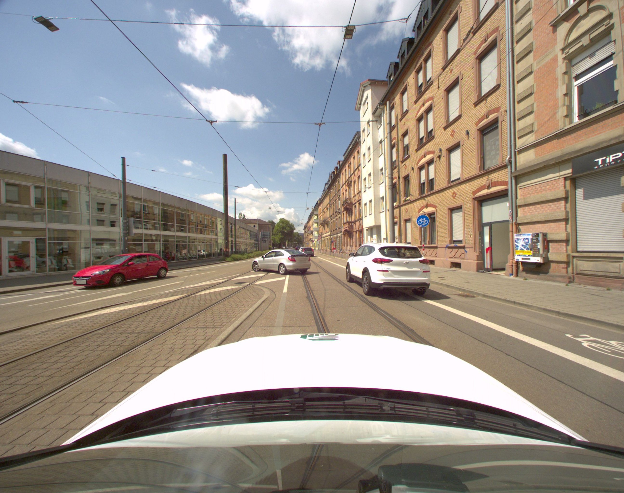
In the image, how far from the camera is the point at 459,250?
1223 centimetres

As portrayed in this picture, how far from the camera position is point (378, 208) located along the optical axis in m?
23.1

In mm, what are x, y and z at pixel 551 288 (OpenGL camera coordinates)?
(6812, -1252, -6768)

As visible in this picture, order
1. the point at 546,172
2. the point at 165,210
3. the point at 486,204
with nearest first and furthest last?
the point at 546,172 < the point at 486,204 < the point at 165,210

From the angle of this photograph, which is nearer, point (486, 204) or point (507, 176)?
point (507, 176)

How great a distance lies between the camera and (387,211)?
21.5 meters

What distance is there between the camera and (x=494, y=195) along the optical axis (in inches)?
400

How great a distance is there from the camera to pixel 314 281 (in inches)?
397

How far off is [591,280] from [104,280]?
18017 mm

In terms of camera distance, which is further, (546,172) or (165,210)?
(165,210)

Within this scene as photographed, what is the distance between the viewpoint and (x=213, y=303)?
6371 mm

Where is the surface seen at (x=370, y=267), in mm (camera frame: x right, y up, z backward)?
(1574, -653, -6834)

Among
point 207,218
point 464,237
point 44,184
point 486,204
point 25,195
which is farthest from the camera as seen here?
point 207,218

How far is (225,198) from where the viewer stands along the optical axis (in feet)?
91.3

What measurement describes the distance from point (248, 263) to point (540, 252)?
20164 millimetres

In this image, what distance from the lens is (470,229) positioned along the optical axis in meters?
11.5

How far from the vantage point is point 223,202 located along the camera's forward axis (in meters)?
27.8

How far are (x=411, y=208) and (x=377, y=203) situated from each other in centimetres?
622

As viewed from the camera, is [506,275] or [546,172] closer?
[546,172]

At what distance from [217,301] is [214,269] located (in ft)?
39.4

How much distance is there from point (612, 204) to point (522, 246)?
2.44 meters

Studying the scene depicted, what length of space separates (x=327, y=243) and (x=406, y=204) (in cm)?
4233

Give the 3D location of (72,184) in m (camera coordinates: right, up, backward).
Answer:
(-16.70, 4.08, -15.99)
